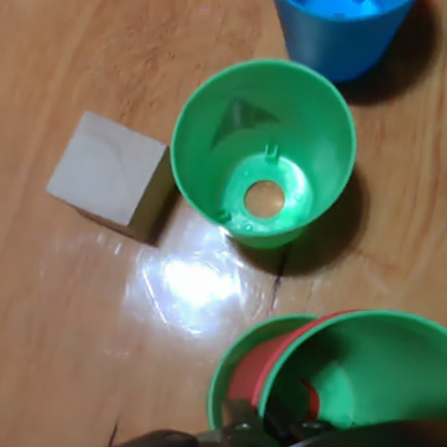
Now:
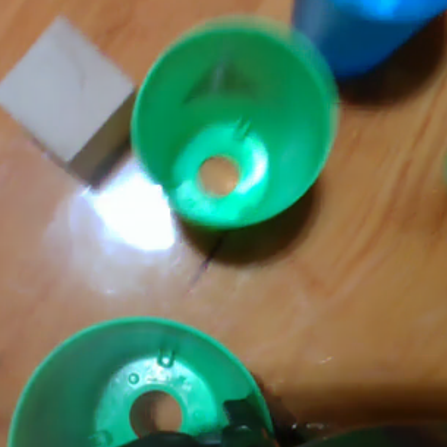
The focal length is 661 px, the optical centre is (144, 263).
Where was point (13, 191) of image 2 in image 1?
[86, 269]
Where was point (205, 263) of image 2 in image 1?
[277, 280]
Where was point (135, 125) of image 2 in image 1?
[177, 177]
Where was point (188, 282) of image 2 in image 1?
[267, 302]
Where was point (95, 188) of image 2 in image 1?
[156, 244]
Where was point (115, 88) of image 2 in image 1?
[149, 152]
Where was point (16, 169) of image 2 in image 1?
[83, 249]
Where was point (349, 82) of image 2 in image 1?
[358, 81]
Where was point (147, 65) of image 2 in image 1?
[171, 123]
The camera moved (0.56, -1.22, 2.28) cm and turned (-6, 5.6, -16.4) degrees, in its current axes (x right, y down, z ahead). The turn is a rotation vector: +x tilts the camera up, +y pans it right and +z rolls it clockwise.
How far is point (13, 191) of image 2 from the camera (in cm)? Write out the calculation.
Match in image 1: (86, 269)
Lens distortion: small
With the camera's turn undone = (86, 269) rotated by (6, -5.6, 16.4) degrees = (31, 174)
Shift in x = 31 − 13 = 18 px
Pixels from centre = 31 − 144 = -113 px
Depth = (focal length × move right − pixels from centre × move ahead) / shift = (661 × 0.56 − (-113) × 2.28) / 18 = (370.16 − (-257.64)) / 18 = 627.8 / 18 = 34.9 cm
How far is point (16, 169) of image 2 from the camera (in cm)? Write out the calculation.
Match in image 1: (83, 249)
Lens distortion: small
With the camera's turn undone = (83, 249) rotated by (6, -5.6, 16.4) degrees = (34, 153)
Shift in x = 34 − 16 = 18 px
Pixels from centre = 34 − 144 = -110 px
Depth = (focal length × move right − pixels from centre × move ahead) / shift = (661 × 0.56 − (-110) × 2.28) / 18 = (370.16 − (-250.8)) / 18 = 620.96 / 18 = 34.5 cm
